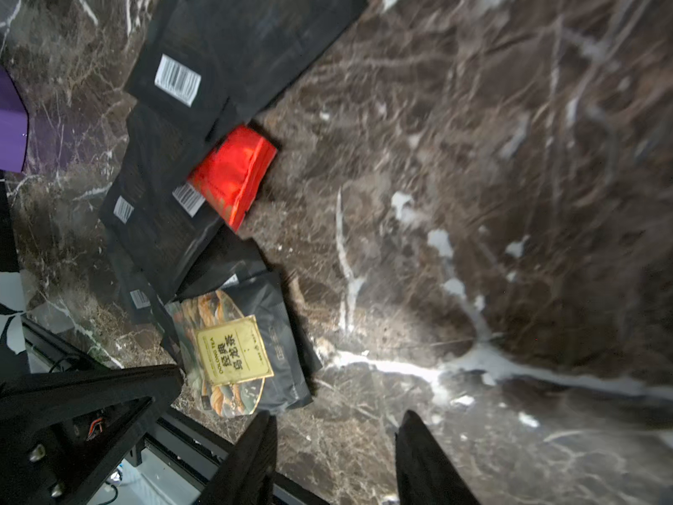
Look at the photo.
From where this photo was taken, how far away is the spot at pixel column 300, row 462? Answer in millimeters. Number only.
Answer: 185
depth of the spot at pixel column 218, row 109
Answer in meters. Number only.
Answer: 0.155
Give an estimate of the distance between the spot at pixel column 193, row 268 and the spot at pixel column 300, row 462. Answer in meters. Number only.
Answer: 0.142
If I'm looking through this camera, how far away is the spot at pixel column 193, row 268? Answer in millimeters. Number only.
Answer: 195
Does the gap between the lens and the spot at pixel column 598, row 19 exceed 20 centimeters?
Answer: nope
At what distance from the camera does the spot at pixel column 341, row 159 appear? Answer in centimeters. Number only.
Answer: 14.5
